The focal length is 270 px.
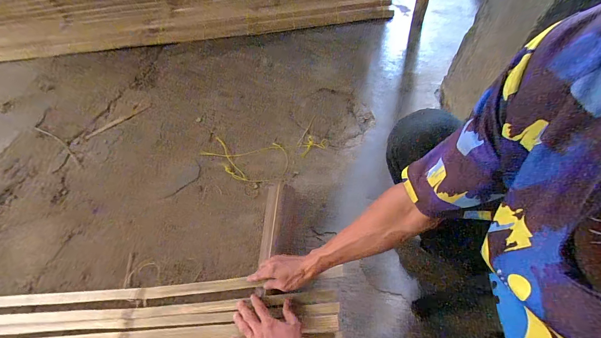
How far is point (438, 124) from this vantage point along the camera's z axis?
1.210 feet

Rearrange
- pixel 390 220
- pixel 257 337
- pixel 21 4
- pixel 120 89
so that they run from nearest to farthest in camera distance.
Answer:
pixel 390 220 → pixel 257 337 → pixel 120 89 → pixel 21 4

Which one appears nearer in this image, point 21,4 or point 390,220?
point 390,220

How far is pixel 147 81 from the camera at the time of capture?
0.974 metres

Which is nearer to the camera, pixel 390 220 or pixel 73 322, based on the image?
pixel 390 220

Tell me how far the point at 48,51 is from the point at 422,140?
1425 mm

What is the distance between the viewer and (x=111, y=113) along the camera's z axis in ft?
2.873

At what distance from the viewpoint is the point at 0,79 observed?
981mm

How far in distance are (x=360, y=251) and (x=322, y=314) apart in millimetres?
161

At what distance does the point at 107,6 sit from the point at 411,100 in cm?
118.6

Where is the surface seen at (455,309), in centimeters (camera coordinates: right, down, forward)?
(30.3, 27.5, 53.1)

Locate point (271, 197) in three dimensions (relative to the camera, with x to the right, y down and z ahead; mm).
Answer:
(-75, 75, 709)

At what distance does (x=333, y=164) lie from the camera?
0.749m

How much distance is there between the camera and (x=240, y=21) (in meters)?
1.049

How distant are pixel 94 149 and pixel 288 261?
71.8 centimetres

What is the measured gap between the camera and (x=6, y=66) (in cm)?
101.8

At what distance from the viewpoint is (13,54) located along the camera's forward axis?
106.0cm

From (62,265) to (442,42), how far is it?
1.303 metres

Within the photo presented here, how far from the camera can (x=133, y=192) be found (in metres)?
0.743

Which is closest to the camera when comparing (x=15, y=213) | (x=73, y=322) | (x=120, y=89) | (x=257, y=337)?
(x=257, y=337)

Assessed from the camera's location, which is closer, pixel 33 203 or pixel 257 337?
pixel 257 337

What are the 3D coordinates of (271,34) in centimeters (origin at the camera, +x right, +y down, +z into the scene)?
(-10.5, -49.3, 99.6)

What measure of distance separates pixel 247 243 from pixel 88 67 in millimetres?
937
